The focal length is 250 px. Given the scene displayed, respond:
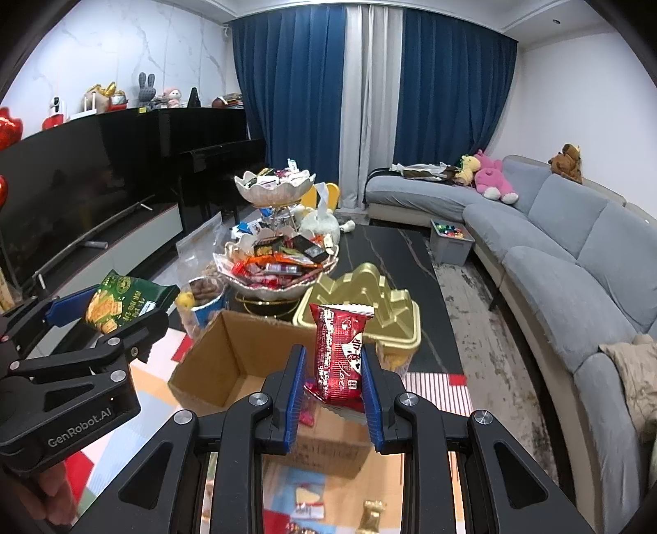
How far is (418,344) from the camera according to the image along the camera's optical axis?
1.211ft

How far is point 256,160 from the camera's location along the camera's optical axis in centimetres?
220.8

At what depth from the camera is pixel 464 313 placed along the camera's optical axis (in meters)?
1.181

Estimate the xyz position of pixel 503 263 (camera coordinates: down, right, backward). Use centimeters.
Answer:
(-9.5, 83.1, -102.7)

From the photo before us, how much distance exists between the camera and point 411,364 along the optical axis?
1.504 feet

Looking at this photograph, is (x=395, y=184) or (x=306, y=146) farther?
(x=306, y=146)

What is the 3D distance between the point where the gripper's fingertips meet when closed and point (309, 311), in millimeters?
279

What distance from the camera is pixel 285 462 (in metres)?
0.273

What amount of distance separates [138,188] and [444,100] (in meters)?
2.760

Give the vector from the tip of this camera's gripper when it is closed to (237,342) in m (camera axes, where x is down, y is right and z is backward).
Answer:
(0.055, -0.148, -0.237)

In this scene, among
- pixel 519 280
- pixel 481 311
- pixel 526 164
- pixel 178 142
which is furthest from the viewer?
pixel 526 164

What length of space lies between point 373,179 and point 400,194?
299 millimetres

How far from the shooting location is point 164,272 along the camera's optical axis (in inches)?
56.63

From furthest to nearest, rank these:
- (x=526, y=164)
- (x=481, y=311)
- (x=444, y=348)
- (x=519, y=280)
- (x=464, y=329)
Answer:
(x=526, y=164) > (x=481, y=311) > (x=464, y=329) > (x=519, y=280) > (x=444, y=348)

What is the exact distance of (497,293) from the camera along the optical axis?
117.7 cm

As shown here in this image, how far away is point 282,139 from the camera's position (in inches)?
87.85

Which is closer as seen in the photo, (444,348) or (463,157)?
(444,348)

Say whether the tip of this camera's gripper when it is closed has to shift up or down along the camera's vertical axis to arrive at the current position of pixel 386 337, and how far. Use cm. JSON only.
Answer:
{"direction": "down", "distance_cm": 4.7}

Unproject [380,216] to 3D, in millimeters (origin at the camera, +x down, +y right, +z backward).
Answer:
(-494, 358, -1811)

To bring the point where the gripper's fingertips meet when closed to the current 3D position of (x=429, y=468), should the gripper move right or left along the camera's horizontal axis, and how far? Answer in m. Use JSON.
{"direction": "right", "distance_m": 0.022}

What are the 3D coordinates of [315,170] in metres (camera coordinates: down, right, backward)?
(-1.134, -0.175, -2.383)

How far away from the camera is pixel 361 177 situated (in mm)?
2381

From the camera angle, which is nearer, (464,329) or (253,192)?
(253,192)

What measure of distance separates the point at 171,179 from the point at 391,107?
81.12 inches

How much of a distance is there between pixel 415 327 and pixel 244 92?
9.410 feet

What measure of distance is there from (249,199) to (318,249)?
0.199 metres

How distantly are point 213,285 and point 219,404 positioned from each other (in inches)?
8.34
